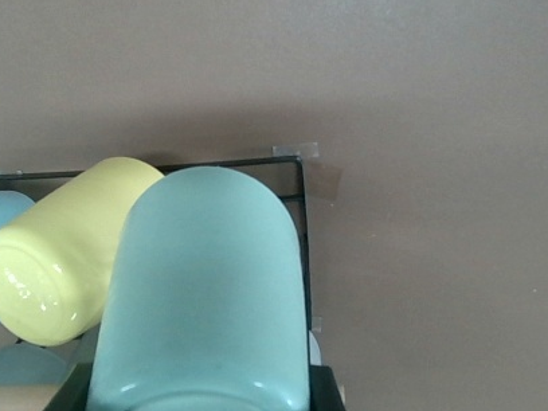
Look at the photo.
Input: Along the viewing direction, how far away is the sage-green cup at (203, 333) in millimetres? Don't guess: give n/a if it isn't shown.
Output: 125 millimetres.
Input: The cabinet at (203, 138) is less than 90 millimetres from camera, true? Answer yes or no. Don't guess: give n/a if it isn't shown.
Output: n/a
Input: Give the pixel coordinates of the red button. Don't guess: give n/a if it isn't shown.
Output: n/a
